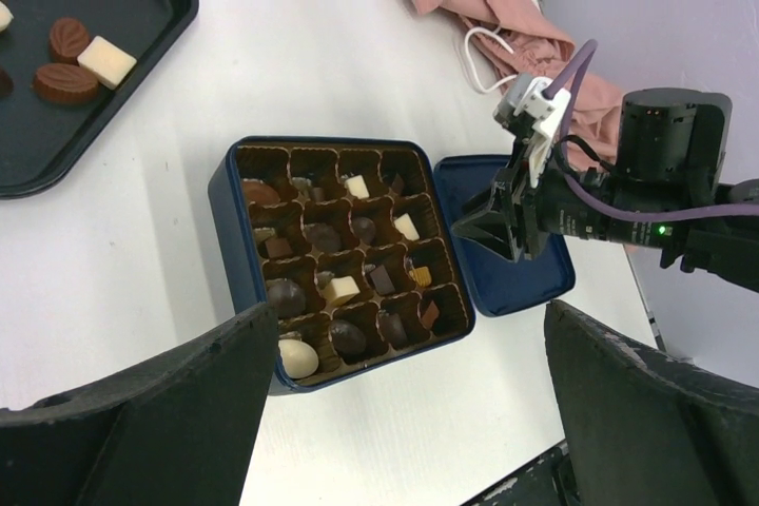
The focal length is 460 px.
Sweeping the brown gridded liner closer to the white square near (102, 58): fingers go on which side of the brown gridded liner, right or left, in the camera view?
Right.
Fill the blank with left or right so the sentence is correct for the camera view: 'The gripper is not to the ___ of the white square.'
Left.
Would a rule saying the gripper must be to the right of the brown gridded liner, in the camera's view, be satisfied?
Yes.
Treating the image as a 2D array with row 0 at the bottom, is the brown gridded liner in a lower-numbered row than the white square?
Yes.
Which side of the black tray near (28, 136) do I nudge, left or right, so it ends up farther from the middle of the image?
Right.
